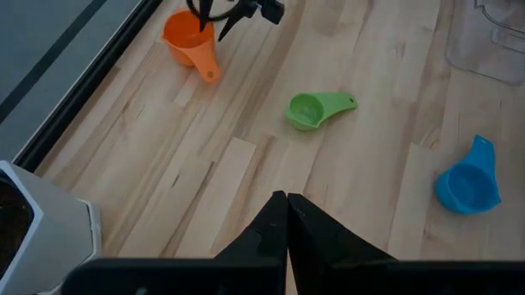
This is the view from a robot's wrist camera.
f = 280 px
> If the white pot seen at (37, 229) had to go to where the light blue cup seen at (467, 183) is, what would the move be in the camera's left/right, up/down and forward/back directions? No need to be exact.
right by 0.51 m, up by 0.03 m, forward by 0.16 m
> Pretend the robot grabs the green measuring cup seen at (312, 109) and brings it to the white pot seen at (37, 229). Does the gripper carry it left or right in the frame?
left
> If someone dragged the white pot seen at (37, 229) to the green measuring cup seen at (312, 109), would that drag bring the object closer to the camera or farther from it?
farther
